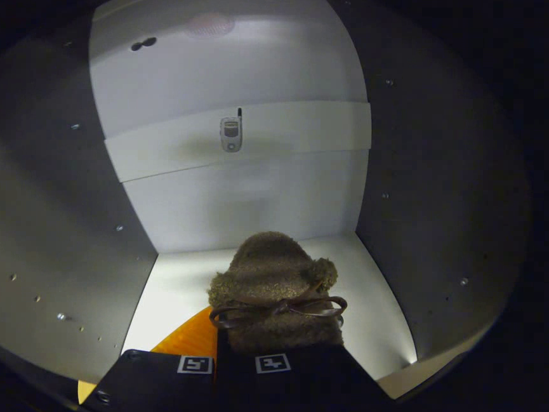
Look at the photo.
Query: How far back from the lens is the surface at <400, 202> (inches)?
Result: roughly 8.5 in
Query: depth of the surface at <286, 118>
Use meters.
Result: roughly 0.224 m
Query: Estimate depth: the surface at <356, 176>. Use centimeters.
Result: roughly 28.1 cm
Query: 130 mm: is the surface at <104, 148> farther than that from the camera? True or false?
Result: true
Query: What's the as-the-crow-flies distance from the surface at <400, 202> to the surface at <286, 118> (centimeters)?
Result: roughly 17.3 cm
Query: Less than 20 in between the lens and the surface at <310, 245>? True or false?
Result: true
